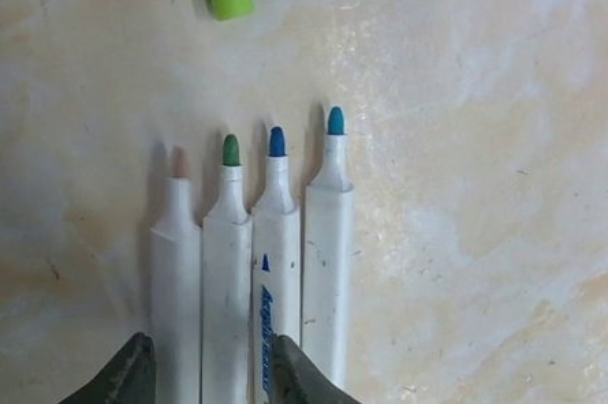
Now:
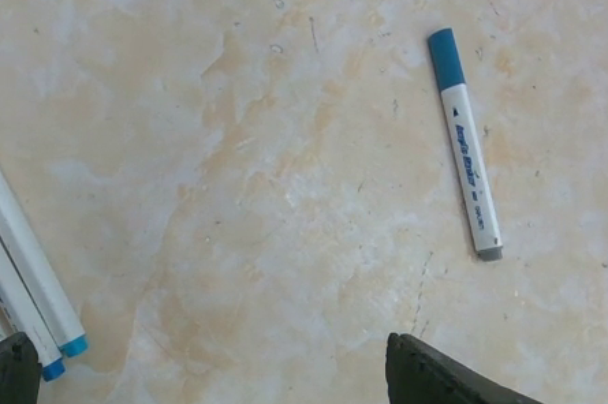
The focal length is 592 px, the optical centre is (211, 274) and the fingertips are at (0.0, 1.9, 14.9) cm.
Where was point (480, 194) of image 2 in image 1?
out of view
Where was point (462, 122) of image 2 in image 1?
out of view
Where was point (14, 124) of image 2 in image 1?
[402, 127]
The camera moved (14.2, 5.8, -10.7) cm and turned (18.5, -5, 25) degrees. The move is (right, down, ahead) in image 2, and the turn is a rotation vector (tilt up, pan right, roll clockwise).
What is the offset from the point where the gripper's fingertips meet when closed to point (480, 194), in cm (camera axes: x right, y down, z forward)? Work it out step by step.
Match in image 1: out of view, so can't triangulate
Depth by eye ≈ 30.0 cm
Right of the camera = (x − centre x) × depth ÷ focal length = (480 − 211) × 30.0 ÷ 592 = 13.6 cm
Down from the camera = (y − centre y) × depth ÷ focal length = (194 − 274) × 30.0 ÷ 592 = -4.1 cm
Offset = (right, down, depth) − fingertips = (13.6, -4.1, 30.0) − (0.0, 1.9, 14.9) = (13.6, -6.0, 15.1) cm
Between the fingers? no
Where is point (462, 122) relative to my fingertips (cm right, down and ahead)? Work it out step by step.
Match in image 1: out of view, so can't triangulate
Depth by eye ≈ 30.1 cm
Right of the camera = (x − centre x) × depth ÷ focal length = (462 − 211) × 30.1 ÷ 592 = 12.8 cm
Down from the camera = (y − centre y) × depth ÷ focal length = (122 − 274) × 30.1 ÷ 592 = -7.7 cm
Offset = (right, down, depth) − fingertips = (12.8, -7.7, 30.1) − (0.0, 1.9, 14.9) = (12.8, -9.6, 15.2) cm
Between the fingers? no
